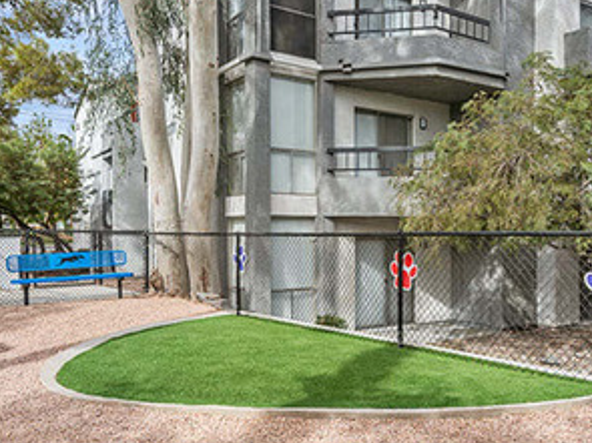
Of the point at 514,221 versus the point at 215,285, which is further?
the point at 215,285

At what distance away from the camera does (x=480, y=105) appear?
11715 mm

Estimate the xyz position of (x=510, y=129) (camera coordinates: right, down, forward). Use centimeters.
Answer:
(393, -167, 1004)

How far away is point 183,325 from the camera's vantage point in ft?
28.2

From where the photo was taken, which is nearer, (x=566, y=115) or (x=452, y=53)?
(x=566, y=115)

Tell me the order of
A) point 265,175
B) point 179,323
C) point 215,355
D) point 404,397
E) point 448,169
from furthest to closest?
point 265,175
point 448,169
point 179,323
point 215,355
point 404,397

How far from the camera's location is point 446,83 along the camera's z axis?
13334 mm

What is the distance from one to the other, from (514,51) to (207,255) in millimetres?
9023

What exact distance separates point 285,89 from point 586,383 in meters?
9.54

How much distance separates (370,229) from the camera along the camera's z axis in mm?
13651

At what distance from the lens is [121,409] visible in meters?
4.65

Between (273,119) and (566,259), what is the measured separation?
24.9ft

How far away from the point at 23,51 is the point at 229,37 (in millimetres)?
7298

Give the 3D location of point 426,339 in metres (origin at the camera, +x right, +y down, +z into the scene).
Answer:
(2.80, 2.51, 11.75)

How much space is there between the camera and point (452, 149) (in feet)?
35.0

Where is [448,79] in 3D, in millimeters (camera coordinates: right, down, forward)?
(3609, -3324, 13016)

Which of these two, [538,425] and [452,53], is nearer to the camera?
[538,425]

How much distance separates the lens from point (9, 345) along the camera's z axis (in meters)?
7.34

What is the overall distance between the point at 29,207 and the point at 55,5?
393 inches

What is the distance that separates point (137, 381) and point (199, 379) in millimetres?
589

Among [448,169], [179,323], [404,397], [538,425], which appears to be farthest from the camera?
[448,169]

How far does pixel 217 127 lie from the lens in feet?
39.4

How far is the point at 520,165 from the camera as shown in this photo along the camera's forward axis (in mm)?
9575
